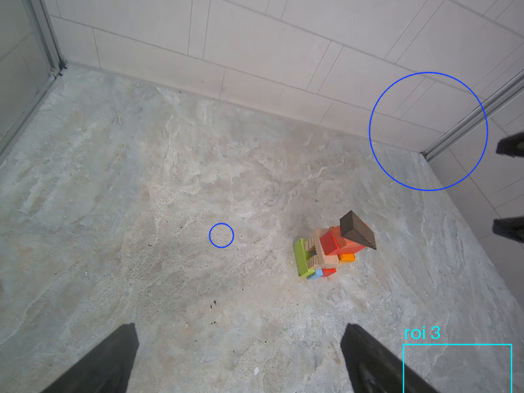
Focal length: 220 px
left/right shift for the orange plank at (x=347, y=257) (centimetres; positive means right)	18.2
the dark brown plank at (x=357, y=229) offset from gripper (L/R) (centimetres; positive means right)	17.1
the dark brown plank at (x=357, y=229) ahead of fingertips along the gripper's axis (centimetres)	20.1
